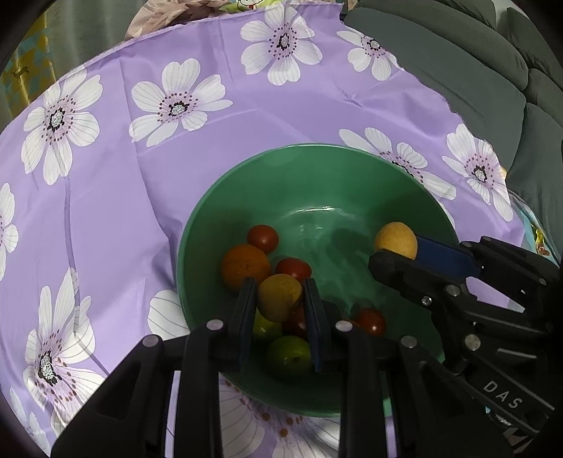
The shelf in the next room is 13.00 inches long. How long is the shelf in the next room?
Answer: The shelf in the next room is 13.00 inches long.
the yellow fruit at (279, 297) or the purple flowered cloth at (116, 169) nearer to camera
Answer in JSON.
Answer: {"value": "yellow fruit"}
how far past the spot at (147, 192) is the spot at (166, 133), depth-wise
Answer in m. Answer in JSON.
Answer: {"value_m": 0.090}
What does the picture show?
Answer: A black gripper reaches over a round container holding small red, orange and green fruits, on a cloth with a floral print.
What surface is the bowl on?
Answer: A purple cloth with white flowers.
From where this photo was taken, how far away is the green bowl at (225, 197)? Answer in m. Answer in JSON.
Answer: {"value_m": 0.167}
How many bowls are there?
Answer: One bowl.
